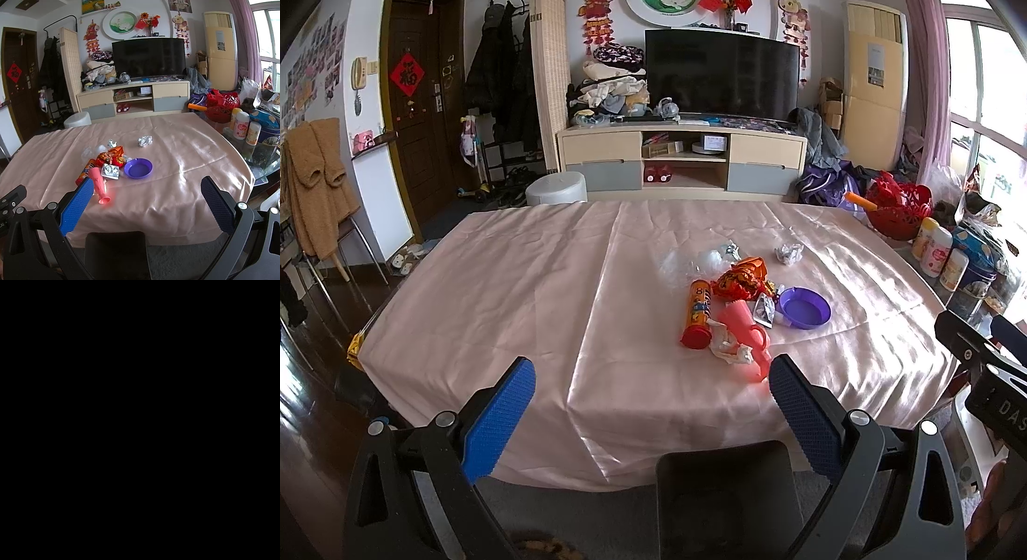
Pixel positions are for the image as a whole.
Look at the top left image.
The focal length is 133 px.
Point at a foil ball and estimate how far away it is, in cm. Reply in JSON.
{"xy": [145, 141], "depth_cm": 45.4}
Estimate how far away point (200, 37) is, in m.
1.565
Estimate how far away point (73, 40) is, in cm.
124.7
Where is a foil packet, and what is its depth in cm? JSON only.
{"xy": [110, 170], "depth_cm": 31.2}
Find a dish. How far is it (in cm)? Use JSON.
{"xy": [138, 168], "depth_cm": 36.3}
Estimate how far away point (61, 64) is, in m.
1.502
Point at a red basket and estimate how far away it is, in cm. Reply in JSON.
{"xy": [222, 110], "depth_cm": 49.6}
